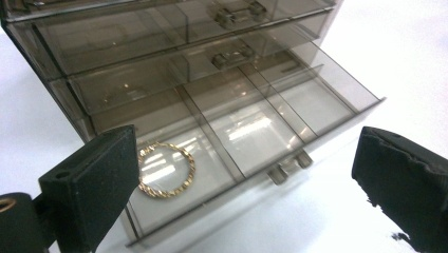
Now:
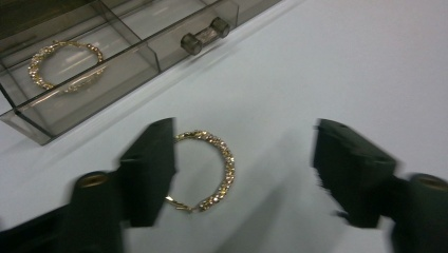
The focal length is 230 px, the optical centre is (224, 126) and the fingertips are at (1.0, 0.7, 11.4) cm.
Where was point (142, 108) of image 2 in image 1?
[225, 228]
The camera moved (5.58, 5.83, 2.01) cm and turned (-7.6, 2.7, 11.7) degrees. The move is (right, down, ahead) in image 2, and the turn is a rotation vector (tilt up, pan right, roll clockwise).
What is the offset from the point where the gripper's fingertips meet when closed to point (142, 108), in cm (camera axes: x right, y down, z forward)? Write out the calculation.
Same point in image 1: (225, 228)
Lens distortion: small
Corrected for the turn = (225, 228) rotated by (7.6, -2.7, -11.7) degrees = (231, 192)
Parallax in x = 231 - 142 = 89 px
Pixels from centre = 231 - 224 = 7 px
Depth = (focal length * move right - pixels from centre * move ahead) / parallax = (230 * 5.58 - 7 * 2.01) / 89 = (1283.4 - 14.07) / 89 = 1269.33 / 89 = 14.3 cm
Right of the camera = (x - centre x) * depth / focal length = (142 - 224) * 14.3 / 230 = -5.1 cm
Down from the camera = (y - centre y) * depth / focal length = (108 - 126) * 14.3 / 230 = -1.1 cm
From the fingertips = (right, down, depth) - fingertips = (-5.1, -1.1, 14.3) - (1.0, 0.7, 11.4) = (-6.1, -1.8, 2.9) cm
Is that point where the fingertips would close? no
